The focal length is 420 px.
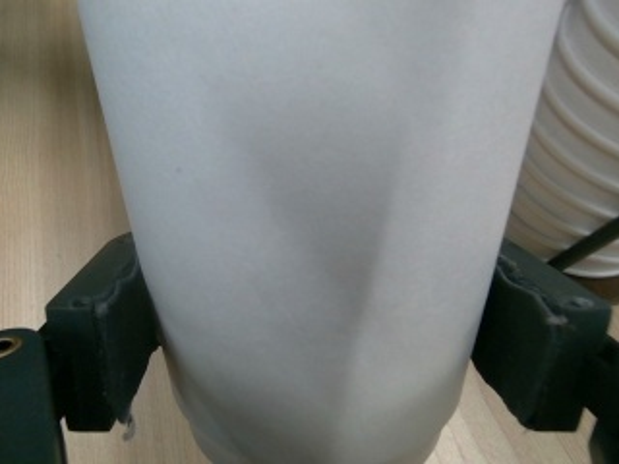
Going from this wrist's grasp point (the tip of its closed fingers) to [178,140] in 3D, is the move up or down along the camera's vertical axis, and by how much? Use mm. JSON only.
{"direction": "up", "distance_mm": 20}

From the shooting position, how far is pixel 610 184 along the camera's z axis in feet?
0.48

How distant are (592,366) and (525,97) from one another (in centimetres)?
4.6

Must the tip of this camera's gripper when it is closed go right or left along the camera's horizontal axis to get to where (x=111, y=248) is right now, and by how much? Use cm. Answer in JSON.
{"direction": "left", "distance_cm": 3.9}

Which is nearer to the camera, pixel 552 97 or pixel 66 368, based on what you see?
pixel 66 368

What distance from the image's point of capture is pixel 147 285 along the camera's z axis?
0.245 ft

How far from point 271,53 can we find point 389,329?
1.65 inches

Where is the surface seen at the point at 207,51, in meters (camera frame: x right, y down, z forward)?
(-0.011, -0.020, 0.044)

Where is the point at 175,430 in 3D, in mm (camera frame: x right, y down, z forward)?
(-57, 84, 172)

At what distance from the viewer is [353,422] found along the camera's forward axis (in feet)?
0.24

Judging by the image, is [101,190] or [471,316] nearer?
[471,316]

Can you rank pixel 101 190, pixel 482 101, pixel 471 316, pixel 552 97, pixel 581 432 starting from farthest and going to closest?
pixel 101 190
pixel 581 432
pixel 552 97
pixel 471 316
pixel 482 101

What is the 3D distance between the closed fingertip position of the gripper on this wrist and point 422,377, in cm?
4.8

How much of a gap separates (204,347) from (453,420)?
145 millimetres

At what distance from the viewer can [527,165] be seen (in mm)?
173

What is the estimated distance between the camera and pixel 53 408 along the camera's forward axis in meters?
0.05

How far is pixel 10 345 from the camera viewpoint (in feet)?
0.20

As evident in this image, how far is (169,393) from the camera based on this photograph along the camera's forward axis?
7.06 inches

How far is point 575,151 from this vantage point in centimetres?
15.1

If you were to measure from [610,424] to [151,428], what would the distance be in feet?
0.54

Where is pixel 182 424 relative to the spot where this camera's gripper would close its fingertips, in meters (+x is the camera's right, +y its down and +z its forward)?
(-0.052, 0.073, 0.061)

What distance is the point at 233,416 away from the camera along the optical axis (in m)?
0.07

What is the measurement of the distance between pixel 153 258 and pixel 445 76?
0.161 feet

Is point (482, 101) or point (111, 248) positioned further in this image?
point (111, 248)

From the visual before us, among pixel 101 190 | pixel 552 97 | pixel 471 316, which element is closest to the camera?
pixel 471 316

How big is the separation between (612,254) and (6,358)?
0.668 ft

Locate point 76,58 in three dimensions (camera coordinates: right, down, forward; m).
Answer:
(-0.168, -0.125, 0.285)
